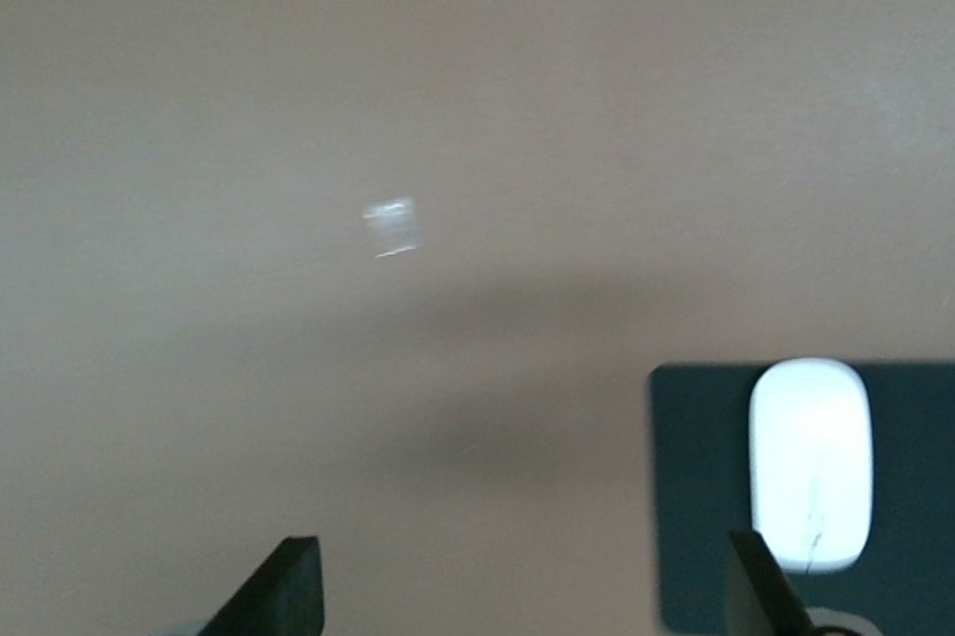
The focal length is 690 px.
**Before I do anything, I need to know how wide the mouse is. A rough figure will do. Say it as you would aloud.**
sixty millimetres

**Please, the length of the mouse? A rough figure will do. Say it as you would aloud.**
one hundred nineteen millimetres

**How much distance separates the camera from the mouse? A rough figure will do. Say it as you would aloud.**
three hundred forty-seven millimetres

